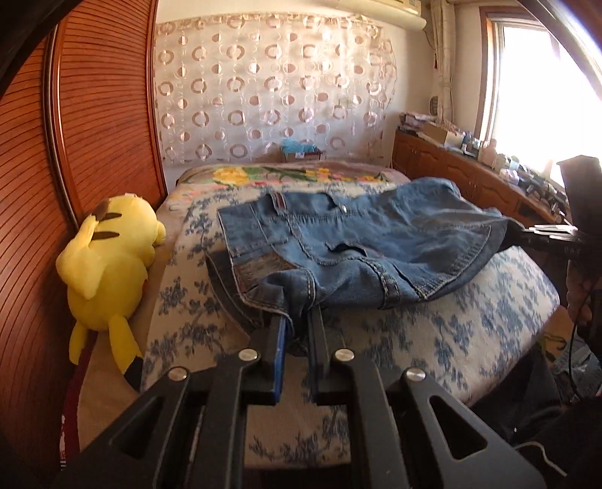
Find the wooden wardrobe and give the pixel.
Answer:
(94, 131)

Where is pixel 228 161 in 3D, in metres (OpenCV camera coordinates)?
(-0.659, -0.831, 1.996)

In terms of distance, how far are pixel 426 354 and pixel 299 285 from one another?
170mm

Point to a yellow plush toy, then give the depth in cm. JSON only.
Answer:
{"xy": [109, 259], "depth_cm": 40.2}

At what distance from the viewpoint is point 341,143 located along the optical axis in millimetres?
2063

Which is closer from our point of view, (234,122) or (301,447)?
(301,447)

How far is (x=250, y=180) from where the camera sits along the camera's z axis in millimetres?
1223

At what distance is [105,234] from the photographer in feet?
1.44

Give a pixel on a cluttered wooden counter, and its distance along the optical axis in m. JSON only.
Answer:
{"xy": [470, 169], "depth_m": 1.263}

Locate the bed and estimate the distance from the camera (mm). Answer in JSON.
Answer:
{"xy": [470, 331], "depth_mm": 207}

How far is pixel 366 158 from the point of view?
2.18 meters

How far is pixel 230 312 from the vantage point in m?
0.21

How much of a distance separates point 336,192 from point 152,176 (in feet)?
3.34

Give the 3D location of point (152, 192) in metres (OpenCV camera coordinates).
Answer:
(-0.757, -0.298, 0.997)

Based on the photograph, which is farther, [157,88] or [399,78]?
[399,78]

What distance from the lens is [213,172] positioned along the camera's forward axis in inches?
48.88

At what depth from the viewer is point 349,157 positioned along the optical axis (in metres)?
2.15

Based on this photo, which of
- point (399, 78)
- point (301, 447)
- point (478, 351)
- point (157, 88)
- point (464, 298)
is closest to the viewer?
point (301, 447)

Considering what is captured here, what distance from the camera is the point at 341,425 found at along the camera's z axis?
5.59 inches

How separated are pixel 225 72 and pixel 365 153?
5.142ft

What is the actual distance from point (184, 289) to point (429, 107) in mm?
2831
